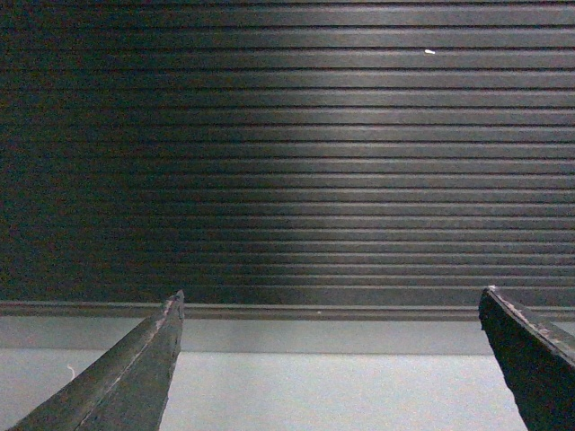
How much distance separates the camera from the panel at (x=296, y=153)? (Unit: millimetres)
494 mm
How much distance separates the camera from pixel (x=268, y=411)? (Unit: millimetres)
623 mm
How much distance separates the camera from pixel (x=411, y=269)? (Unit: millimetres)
588 mm
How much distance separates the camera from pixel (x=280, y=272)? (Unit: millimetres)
594 mm
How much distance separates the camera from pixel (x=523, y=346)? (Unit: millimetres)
79 mm
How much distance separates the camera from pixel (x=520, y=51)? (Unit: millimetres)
431 mm
